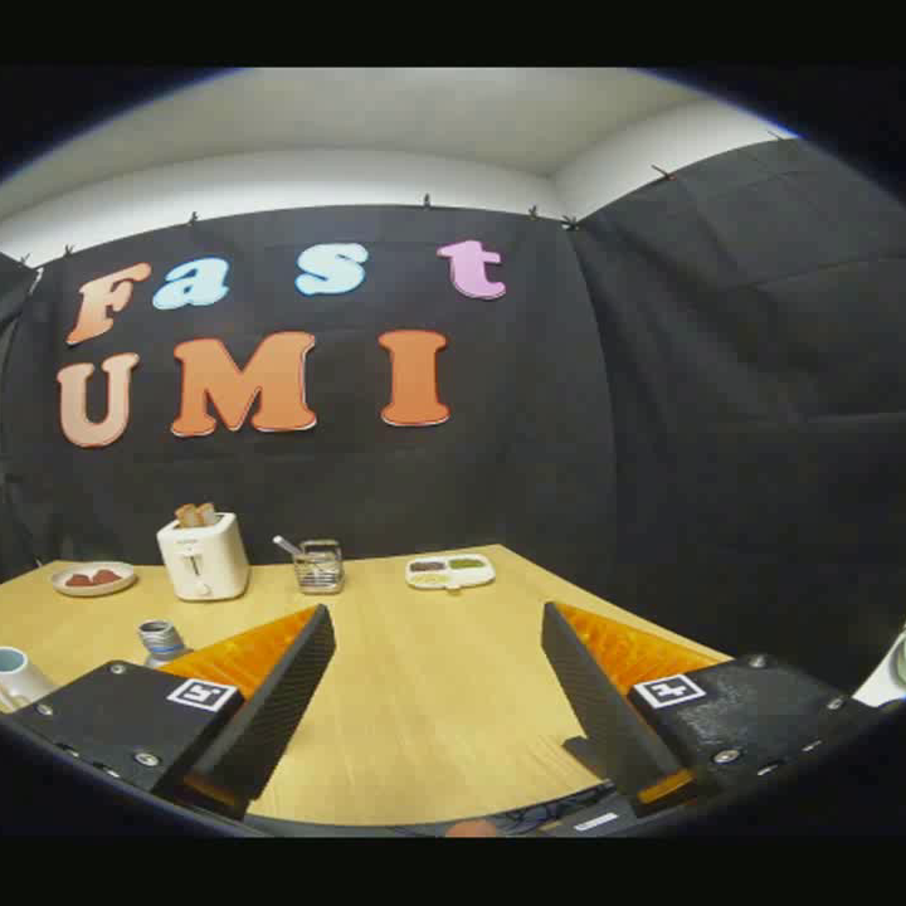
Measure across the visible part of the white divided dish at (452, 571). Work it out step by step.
Physical size ≈ 16.9 cm
Edge pixels: (404, 575), (494, 569)
Size in pixels = sqrt((494 - 404)^2 + (575 - 569)^2) = 90 px
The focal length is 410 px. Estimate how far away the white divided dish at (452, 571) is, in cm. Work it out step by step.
Distance = focal length * physical size / size in pixels = 410 * 16.9 / 90 = 77.0 cm
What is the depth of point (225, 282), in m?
0.866
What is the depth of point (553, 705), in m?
0.317
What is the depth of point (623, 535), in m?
0.999
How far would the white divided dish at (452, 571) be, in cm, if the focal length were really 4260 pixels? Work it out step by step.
Distance = focal length * physical size / size in pixels = 4260 * 16.9 / 90 = 799.9 cm
